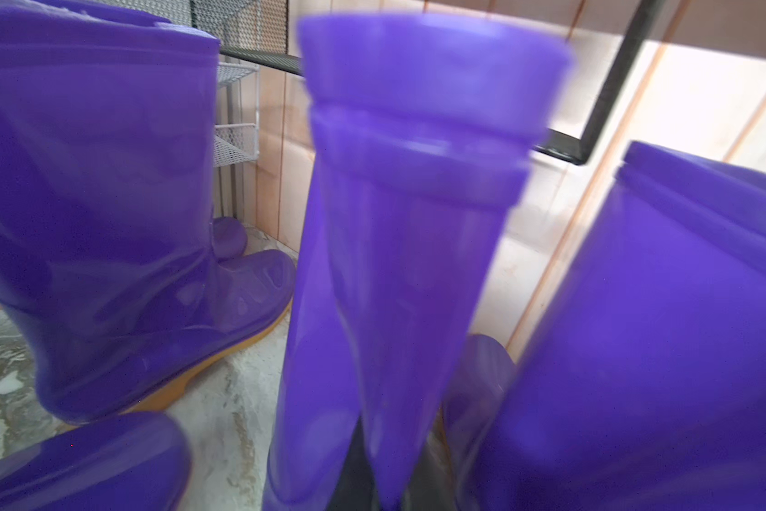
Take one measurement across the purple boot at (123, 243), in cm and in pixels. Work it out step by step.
Physical span ≈ 26.8 cm
Opposite edges: (43, 4), (176, 398)
Span in the image = √((176 − 43)² + (398 − 4)²) = 416 px
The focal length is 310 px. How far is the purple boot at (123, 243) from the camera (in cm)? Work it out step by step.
Depth = focal length × physical span ÷ span in the image = 310 × 26.8 ÷ 416 = 20.0 cm
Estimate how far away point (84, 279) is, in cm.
19.2
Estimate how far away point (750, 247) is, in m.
0.102
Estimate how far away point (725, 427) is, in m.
0.111
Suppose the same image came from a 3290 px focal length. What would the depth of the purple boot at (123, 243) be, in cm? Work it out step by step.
Depth = focal length × physical span ÷ span in the image = 3290 × 26.8 ÷ 416 = 212.0 cm
